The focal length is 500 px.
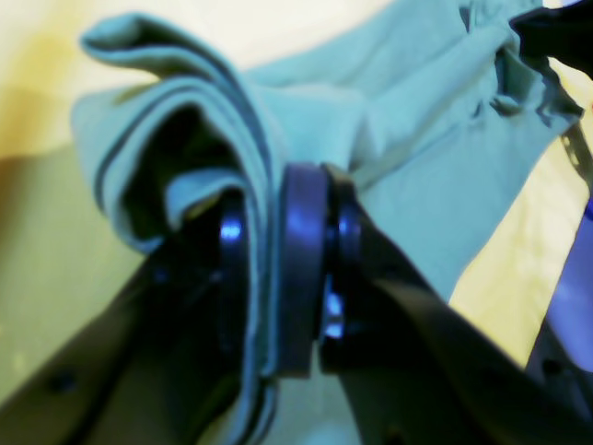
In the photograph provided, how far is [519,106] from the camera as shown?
0.445 meters

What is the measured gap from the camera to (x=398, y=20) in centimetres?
33.0

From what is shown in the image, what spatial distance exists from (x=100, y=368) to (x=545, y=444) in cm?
5.4

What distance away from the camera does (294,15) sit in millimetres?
263

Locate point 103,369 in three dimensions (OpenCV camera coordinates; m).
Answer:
(-0.025, 0.019, 0.064)

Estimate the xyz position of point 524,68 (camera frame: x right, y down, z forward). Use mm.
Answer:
(202, -137, 454)

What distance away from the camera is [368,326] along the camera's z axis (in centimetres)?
8.8

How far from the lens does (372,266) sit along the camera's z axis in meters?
0.091

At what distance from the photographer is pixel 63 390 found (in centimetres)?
6.1

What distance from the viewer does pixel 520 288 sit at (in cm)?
39.8

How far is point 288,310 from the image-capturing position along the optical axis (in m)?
0.098

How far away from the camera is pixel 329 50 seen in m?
0.275

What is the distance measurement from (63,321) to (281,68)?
155 millimetres

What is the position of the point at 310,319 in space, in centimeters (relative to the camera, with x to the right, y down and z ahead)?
(0.3, 1.9, 9.9)

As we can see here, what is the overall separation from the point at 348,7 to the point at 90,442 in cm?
29.0
